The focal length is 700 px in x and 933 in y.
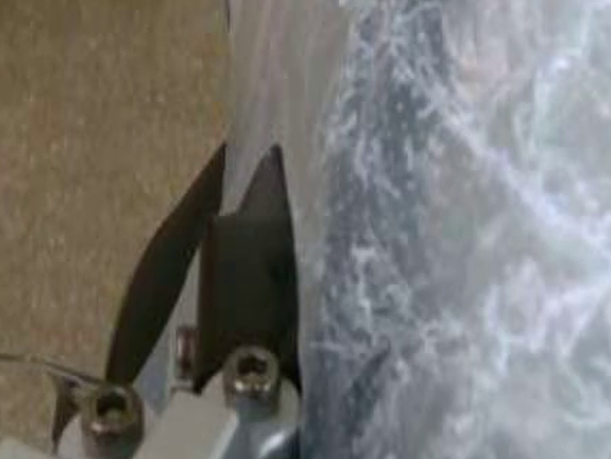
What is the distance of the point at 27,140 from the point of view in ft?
1.410

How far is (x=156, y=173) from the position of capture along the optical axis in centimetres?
46.4

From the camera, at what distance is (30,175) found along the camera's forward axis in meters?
0.422

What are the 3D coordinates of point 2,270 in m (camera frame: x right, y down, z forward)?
(-0.177, 0.018, 0.392)

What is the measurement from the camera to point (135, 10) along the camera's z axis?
50.7 cm

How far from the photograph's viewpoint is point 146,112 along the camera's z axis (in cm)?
47.8

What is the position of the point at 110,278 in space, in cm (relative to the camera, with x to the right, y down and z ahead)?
(-12.0, 2.2, 42.1)

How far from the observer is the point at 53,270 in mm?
406

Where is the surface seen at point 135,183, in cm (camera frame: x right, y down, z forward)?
(-11.3, -2.3, 45.4)

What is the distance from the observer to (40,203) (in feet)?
1.372

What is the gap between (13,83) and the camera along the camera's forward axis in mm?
439

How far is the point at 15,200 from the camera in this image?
0.412m
